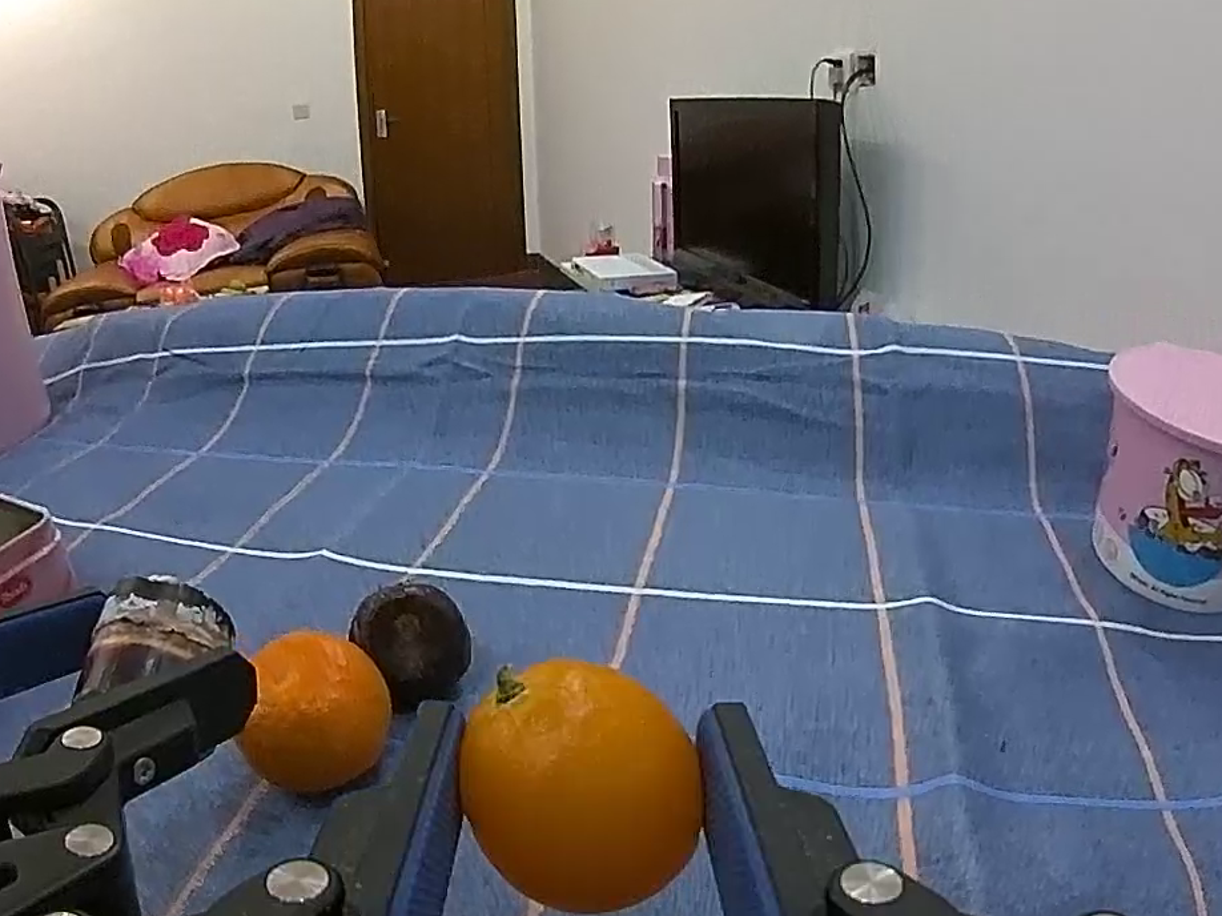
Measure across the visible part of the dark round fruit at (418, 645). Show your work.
Actual size: about 4.0 cm
Edges: (382, 588), (452, 699)
Size in the image = sqrt((452 - 382)^2 + (699 - 588)^2) = 131 px
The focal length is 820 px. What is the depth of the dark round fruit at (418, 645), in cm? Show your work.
Distance = focal length * actual size / size in the image = 820 * 4.0 / 131 = 25.0 cm
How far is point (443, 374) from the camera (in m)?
0.45
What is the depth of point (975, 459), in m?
0.37
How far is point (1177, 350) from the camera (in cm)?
29.8
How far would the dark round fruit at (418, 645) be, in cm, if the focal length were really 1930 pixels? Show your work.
Distance = focal length * actual size / size in the image = 1930 * 4.0 / 131 = 58.9 cm
